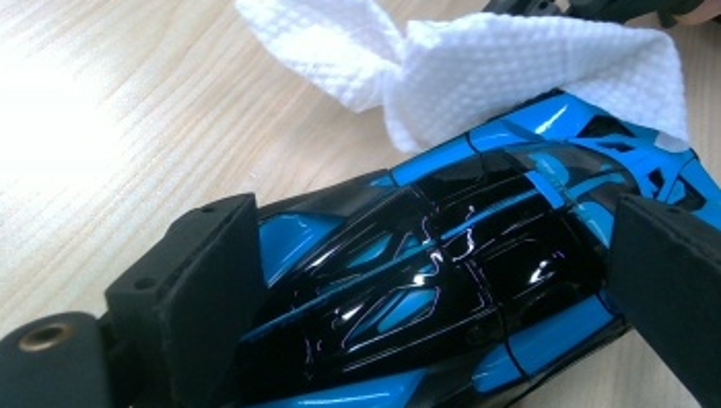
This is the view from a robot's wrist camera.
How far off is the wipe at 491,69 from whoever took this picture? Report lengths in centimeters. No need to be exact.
About 12 cm.
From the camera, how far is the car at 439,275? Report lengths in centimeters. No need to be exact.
It's about 9 cm away.
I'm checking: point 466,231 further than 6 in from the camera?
nope
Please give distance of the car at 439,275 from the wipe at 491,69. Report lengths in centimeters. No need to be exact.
It comes to 6 cm.
